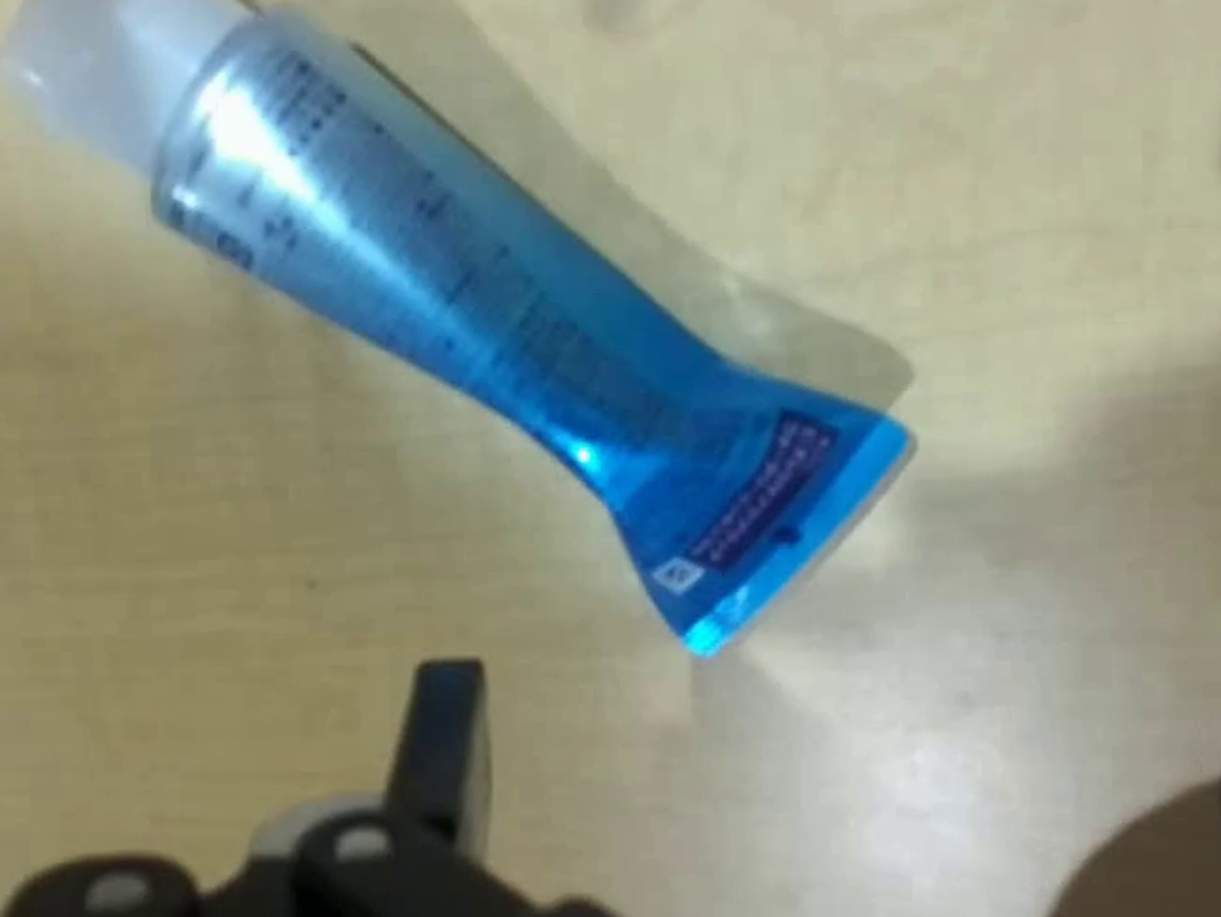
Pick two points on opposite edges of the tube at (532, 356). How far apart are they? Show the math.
Real size: about 15.0 cm
Opposite edges: (23, 6), (820, 555)
Size in pixels = sqrt((820 - 23)^2 + (555 - 6)^2) = 968 px
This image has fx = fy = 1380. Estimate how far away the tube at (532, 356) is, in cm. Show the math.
Depth = focal length * real size / size in pixels = 1380 * 15.0 / 968 = 21.4 cm
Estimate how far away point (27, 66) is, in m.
0.211
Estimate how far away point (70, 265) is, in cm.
26.1
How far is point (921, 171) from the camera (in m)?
0.218
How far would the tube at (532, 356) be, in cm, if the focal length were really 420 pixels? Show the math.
Depth = focal length * real size / size in pixels = 420 * 15.0 / 968 = 6.5 cm
